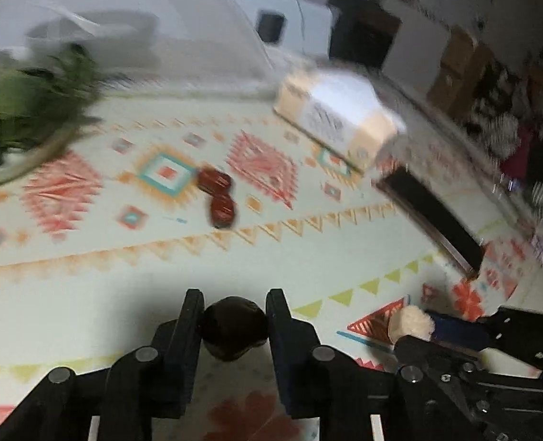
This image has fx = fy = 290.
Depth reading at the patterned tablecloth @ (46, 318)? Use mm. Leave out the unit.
127
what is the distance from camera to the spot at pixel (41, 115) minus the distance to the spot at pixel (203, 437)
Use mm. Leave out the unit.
52
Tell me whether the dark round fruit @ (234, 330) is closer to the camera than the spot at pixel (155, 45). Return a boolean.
True
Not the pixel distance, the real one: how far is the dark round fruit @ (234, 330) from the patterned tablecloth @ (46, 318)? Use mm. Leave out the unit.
120
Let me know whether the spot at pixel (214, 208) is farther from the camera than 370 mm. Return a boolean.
False
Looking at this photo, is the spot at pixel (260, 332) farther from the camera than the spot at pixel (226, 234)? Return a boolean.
False
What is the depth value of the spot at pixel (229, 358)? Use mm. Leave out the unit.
111
